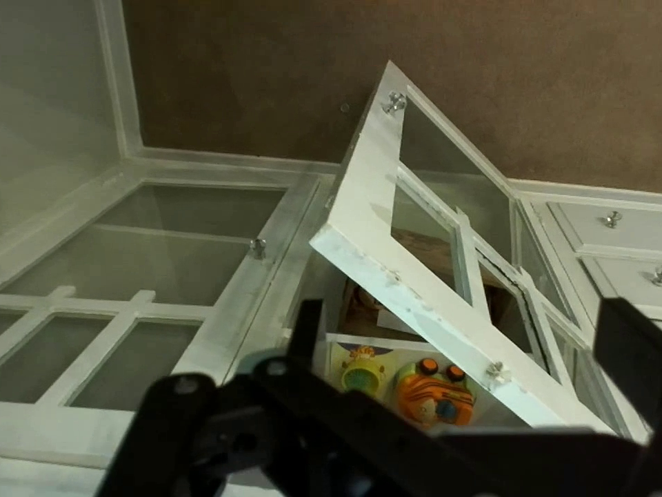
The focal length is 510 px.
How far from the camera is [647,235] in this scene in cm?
104.6

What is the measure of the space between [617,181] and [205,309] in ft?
3.548

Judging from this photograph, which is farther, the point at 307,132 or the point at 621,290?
the point at 307,132

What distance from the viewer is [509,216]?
1.191m

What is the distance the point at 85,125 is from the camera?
121.2cm

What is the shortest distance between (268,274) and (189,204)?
0.428 meters

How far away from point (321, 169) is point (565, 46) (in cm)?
65.0

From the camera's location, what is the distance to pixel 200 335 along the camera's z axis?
69.8 centimetres

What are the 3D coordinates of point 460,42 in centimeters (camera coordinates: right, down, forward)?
(30.2, -48.1, 116.7)

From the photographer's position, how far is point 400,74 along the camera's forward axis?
1.088m

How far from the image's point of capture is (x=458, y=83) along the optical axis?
47.66 inches

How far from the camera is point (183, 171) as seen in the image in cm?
134.1

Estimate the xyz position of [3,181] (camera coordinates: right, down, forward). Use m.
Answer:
(-0.597, -0.122, 0.978)

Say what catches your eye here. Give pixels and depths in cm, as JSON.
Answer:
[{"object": "orange toy", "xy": [435, 397], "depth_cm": 72.2}, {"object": "knob", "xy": [396, 102], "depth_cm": 73.0}, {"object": "catch-like fitting", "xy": [496, 373], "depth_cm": 40.3}]

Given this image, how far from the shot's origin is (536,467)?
84 mm

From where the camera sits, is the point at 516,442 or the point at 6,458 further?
the point at 6,458

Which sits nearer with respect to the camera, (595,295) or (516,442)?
(516,442)

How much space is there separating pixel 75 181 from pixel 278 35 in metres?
0.576
